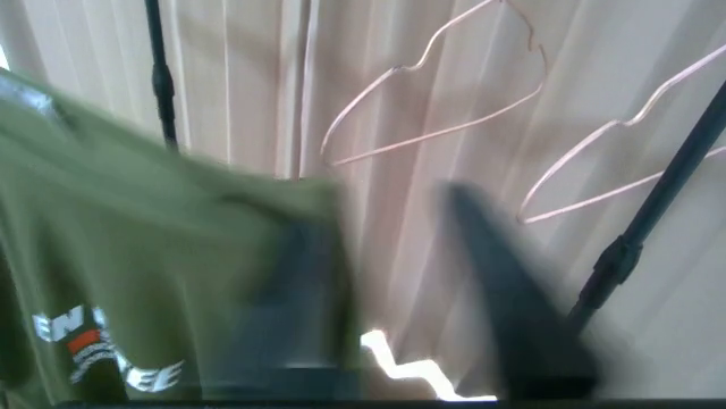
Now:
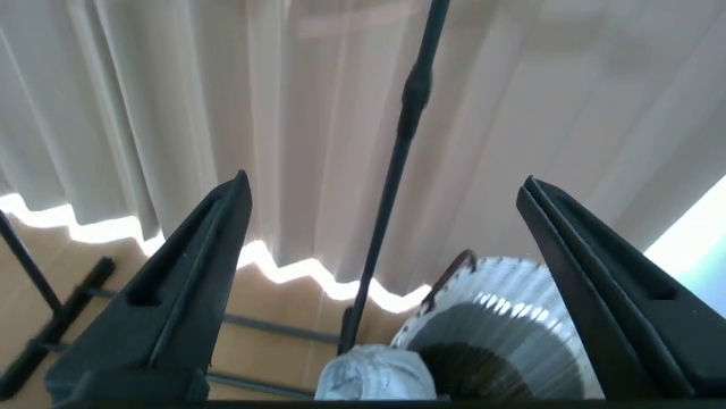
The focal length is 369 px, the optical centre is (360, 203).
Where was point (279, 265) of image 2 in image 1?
[397, 362]
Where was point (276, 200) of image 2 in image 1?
[408, 296]
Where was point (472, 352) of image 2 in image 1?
out of view
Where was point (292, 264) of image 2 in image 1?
[409, 362]
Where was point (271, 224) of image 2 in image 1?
[398, 317]
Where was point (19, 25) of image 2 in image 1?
[246, 120]
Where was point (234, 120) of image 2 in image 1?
[389, 217]
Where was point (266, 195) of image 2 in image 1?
[399, 288]
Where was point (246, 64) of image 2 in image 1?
[414, 170]
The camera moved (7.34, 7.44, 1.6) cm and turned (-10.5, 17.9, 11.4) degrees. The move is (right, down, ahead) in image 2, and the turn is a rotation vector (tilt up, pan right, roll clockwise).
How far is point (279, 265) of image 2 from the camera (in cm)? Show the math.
Same point in image 1: (397, 362)
Lens distortion: small
With the camera's turn undone = (397, 362) rotated by (10.5, -17.9, -11.4) degrees = (305, 289)
Shift in x = 305 − 279 = 26 px
Pixels from centre = 305 − 360 = -55 px
Depth = (focal length × move right − pixels from centre × move ahead) / shift = (369 × 7.34 − (-55) × 1.6) / 26 = (2708.46 − (-88)) / 26 = 2796.46 / 26 = 107.6 cm
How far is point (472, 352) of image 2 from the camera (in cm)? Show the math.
Same point in image 1: out of view, so can't triangulate
Depth ≈ 89.1 cm
